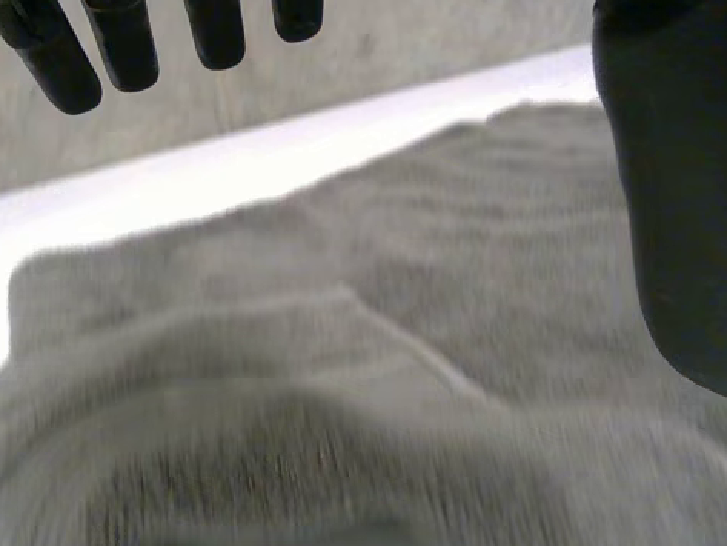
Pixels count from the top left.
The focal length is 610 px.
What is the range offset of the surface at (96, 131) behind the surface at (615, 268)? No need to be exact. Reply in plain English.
The surface at (96, 131) sits 0.36 metres further back.
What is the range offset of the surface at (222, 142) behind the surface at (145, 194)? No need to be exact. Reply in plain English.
The surface at (222, 142) sits 0.13 metres further back.
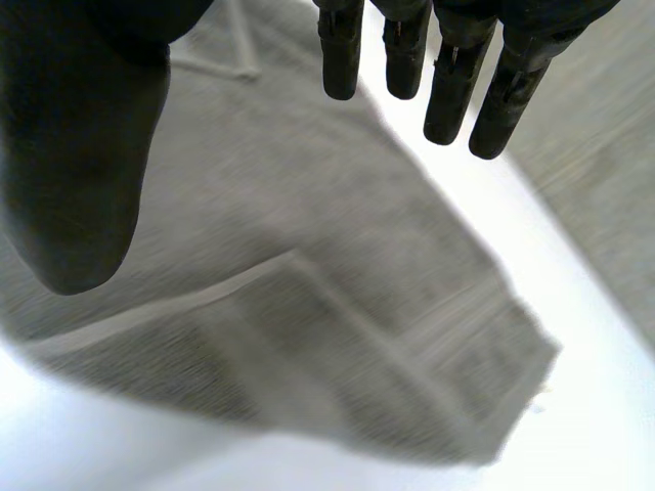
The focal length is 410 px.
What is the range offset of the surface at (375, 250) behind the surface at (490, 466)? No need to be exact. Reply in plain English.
The surface at (375, 250) sits 0.07 metres further back.
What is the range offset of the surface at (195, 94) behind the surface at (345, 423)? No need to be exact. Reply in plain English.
The surface at (195, 94) sits 0.09 metres further back.
